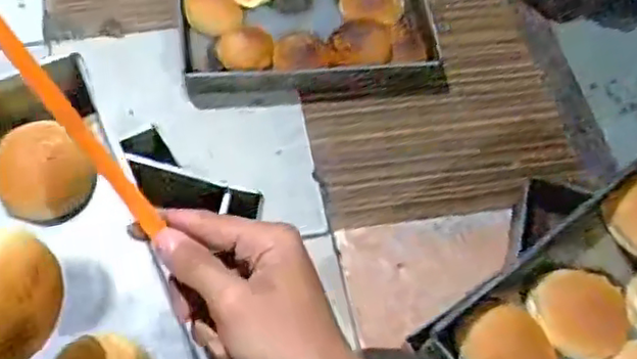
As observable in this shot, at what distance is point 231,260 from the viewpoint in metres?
0.356

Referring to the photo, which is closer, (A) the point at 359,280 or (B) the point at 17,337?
(B) the point at 17,337

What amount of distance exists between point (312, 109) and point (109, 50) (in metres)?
0.340

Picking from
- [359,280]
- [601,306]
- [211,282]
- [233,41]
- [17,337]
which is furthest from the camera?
[233,41]

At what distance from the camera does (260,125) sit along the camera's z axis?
99.9cm

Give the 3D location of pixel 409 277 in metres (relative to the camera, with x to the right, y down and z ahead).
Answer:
(0.121, 0.134, 0.951)

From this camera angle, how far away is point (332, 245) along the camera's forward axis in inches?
37.52

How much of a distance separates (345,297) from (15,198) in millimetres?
495

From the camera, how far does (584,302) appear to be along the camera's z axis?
82.8cm

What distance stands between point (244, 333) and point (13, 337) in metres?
0.208

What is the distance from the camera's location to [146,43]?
1012 mm

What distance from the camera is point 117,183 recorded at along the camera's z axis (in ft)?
1.185

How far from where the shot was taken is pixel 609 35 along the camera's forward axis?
1.099m

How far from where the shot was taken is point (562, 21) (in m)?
1.171

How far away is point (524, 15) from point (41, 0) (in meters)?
0.857

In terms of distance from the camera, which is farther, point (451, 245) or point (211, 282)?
point (451, 245)

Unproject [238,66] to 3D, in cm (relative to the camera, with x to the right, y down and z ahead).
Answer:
(-13.0, -18.1, 103.7)

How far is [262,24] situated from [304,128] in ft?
0.788

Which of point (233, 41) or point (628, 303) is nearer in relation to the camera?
point (628, 303)

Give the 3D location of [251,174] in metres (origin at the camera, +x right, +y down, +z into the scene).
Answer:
(-0.104, -0.008, 0.994)

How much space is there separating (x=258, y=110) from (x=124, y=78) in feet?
0.742

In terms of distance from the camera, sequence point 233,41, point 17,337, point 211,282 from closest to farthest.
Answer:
point 211,282 < point 17,337 < point 233,41

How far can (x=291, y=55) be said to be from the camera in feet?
3.518
